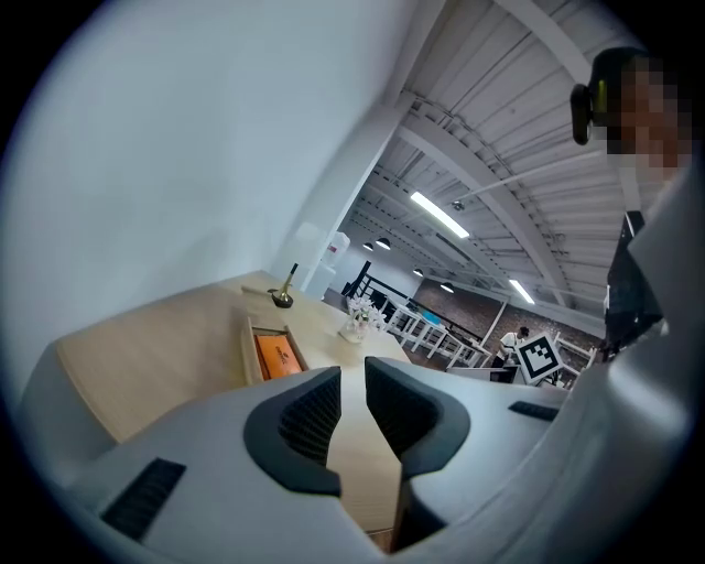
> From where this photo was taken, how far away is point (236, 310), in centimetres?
48.1 centimetres
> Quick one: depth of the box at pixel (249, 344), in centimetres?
30.9 centimetres
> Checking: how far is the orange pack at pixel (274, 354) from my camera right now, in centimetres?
30.8 centimetres
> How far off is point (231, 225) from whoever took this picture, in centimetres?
49.6 centimetres
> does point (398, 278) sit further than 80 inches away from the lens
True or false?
true
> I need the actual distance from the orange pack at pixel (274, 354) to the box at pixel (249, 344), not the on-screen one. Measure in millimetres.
62 millimetres
